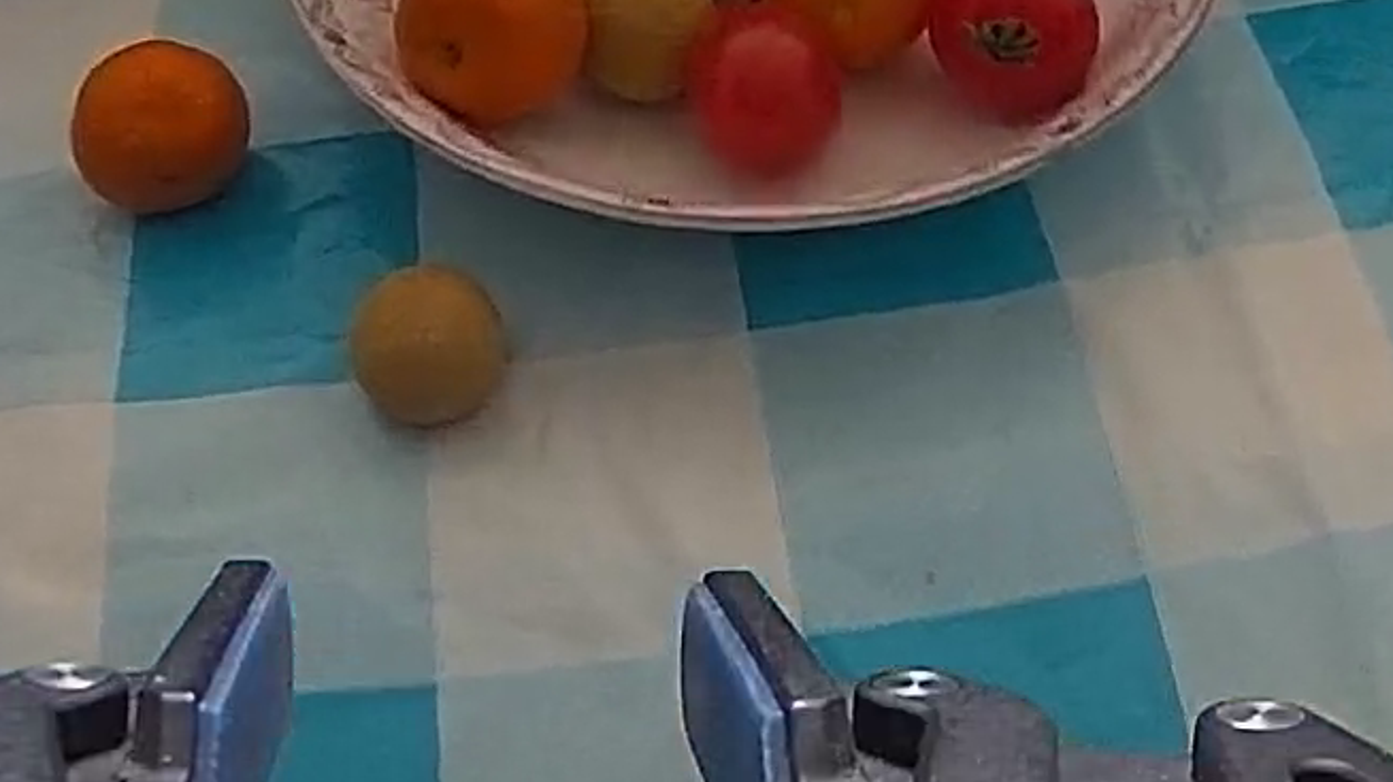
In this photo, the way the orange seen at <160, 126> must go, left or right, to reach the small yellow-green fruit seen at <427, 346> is right.
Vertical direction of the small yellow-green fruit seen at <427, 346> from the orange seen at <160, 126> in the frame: down
